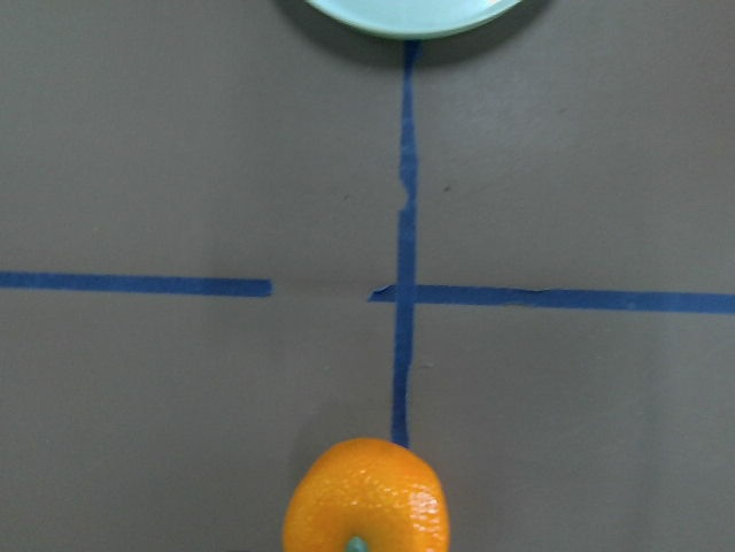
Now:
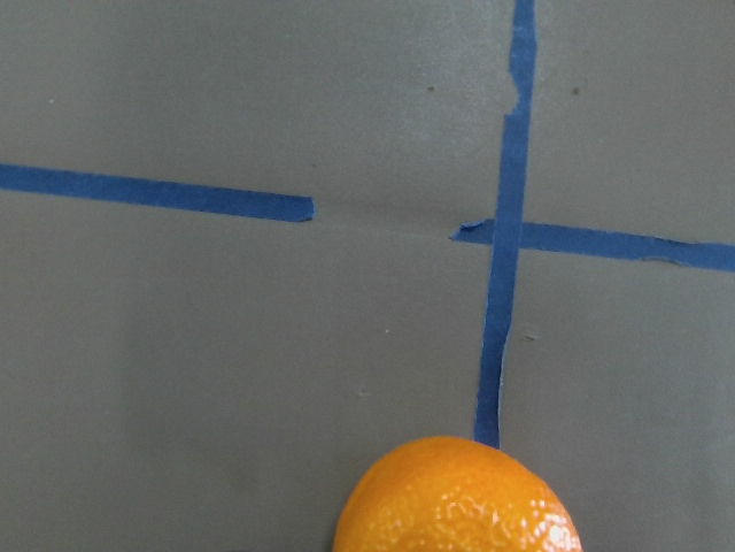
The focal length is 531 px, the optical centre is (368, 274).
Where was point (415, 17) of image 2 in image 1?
[332, 147]
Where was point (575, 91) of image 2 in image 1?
[448, 188]
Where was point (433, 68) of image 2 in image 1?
[347, 182]
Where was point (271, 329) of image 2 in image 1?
[248, 373]
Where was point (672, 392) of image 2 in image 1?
[530, 398]
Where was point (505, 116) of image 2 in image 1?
[399, 211]
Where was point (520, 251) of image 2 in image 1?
[416, 305]
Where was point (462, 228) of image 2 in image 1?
[373, 292]
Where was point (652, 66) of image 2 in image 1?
[503, 163]
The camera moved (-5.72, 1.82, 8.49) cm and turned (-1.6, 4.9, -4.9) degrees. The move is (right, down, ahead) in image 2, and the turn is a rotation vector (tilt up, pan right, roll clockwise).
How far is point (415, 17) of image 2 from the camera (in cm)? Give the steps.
Match in image 1: (332, 147)
Lens distortion: small
Without the rotation = (332, 147) rotated by (1.6, -4.9, 4.9) degrees = (297, 125)
Disparity in x = 297 - 415 = -118 px
Pixels from centre = 297 - 368 = -71 px
Depth = (focal length × move right - pixels from centre × move ahead) / disparity = (531 × (-5.72) - (-71) × 8.49) / (-118) = (-3037.32 - (-602.79)) / (-118) = -2434.53 / (-118) = 20.6 cm
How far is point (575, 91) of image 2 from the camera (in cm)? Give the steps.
Match in image 1: (448, 188)
Lens distortion: small
Without the rotation = (448, 188) rotated by (1.6, -4.9, 4.9) degrees = (410, 179)
Disparity in x = 410 - 575 = -165 px
Pixels from centre = 410 - 368 = 42 px
Depth = (focal length × move right - pixels from centre × move ahead) / disparity = (531 × (-5.72) - 42 × 8.49) / (-165) = (-3037.32 - 356.58) / (-165) = -3393.9 / (-165) = 20.6 cm
